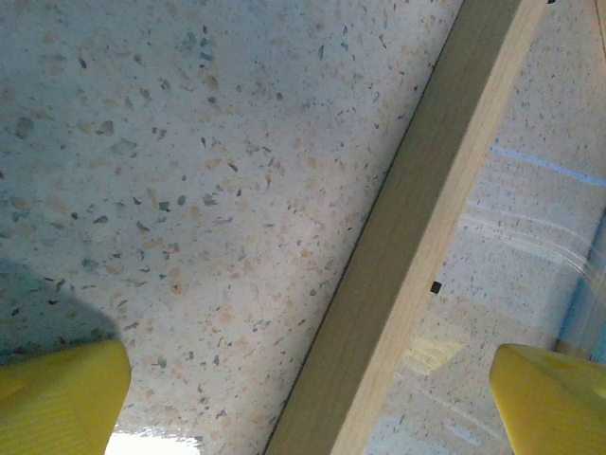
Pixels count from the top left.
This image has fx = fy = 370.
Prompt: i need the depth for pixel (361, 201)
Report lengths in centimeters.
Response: Around 13.9 centimetres.

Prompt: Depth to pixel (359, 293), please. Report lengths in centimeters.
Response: Around 13.3 centimetres.

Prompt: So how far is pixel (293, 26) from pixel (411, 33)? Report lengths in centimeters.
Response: Around 5.6 centimetres.

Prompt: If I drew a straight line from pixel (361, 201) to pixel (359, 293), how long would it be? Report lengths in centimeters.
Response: Around 3.4 centimetres.

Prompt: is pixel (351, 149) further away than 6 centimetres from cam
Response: Yes.

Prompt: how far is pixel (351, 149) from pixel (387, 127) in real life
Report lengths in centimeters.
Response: Around 2.0 centimetres.

